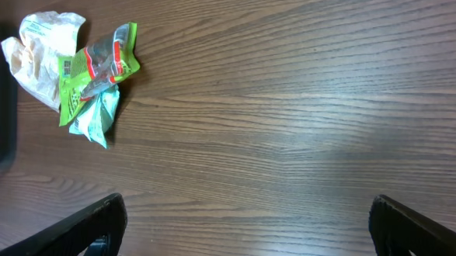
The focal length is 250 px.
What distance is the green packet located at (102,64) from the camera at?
approx. 41.1 centimetres
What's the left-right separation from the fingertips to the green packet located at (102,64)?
left: 23.8 centimetres
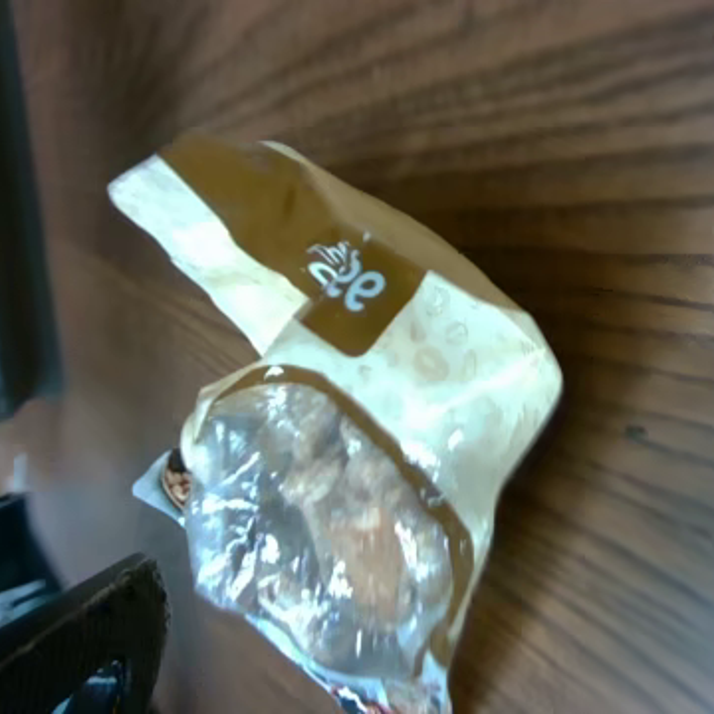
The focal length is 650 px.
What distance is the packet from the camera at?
approx. 13.3 centimetres
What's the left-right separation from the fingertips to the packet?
left: 1.9 centimetres
